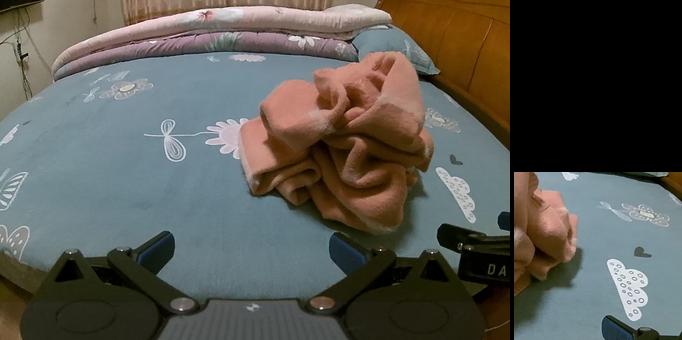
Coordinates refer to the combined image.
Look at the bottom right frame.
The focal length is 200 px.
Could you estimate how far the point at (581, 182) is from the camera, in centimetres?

Approximately 74.0 cm

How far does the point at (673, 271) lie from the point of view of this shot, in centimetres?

Approximately 40.8 cm

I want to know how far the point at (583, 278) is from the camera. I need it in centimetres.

Approximately 32.7 cm

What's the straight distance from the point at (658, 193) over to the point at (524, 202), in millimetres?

Approximately 803 mm

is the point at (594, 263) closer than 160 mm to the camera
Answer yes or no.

No

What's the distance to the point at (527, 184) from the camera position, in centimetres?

Approximately 22.0 cm

